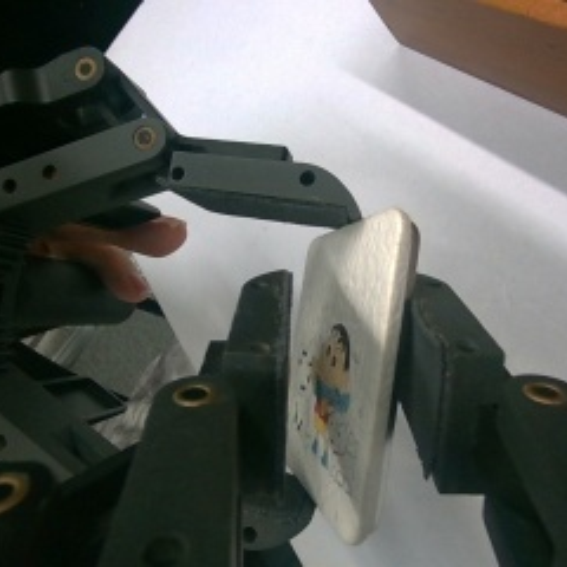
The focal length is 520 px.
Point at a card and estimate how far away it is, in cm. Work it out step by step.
Position in the image: (362, 258)
Endpoints: (322, 511), (367, 217)
Apparent size = sqrt((367 - 322)^2 + (511 - 217)^2) = 297 px
Actual size ≈ 4.7 cm
Depth = focal length * actual size / apparent size = 520 * 4.7 / 297 = 8.2 cm
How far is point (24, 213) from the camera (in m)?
0.10
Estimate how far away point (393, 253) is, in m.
0.07
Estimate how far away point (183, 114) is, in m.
0.33
